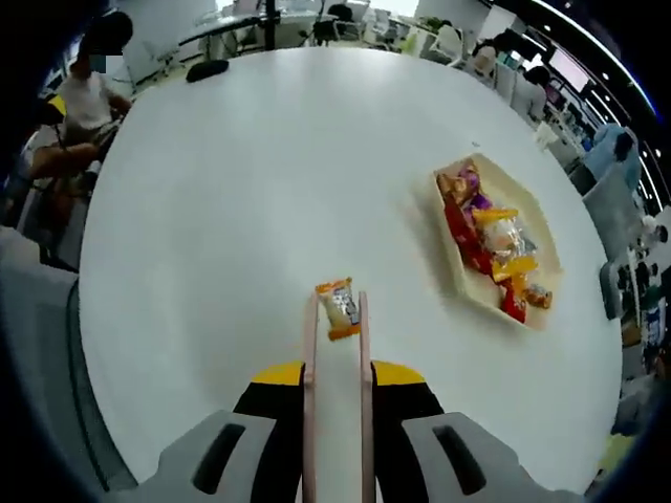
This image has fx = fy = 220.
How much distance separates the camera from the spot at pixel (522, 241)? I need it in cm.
roughly 15.0 centimetres
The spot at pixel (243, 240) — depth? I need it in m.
roughly 0.167 metres
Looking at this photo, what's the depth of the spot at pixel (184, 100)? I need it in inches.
roughly 9.5 inches
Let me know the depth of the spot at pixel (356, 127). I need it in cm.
roughly 24.2 centimetres
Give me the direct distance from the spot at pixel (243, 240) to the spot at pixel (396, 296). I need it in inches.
roughly 5.1 inches
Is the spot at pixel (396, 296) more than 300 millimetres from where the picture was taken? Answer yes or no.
no
